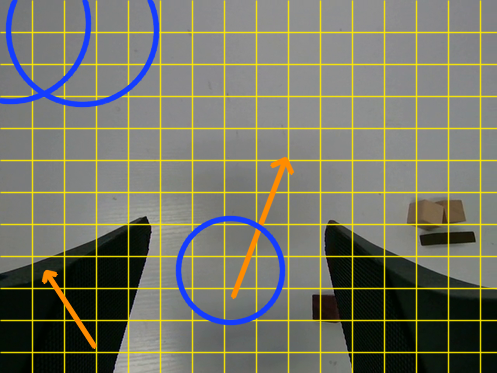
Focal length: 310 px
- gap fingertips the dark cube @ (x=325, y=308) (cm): 26.4
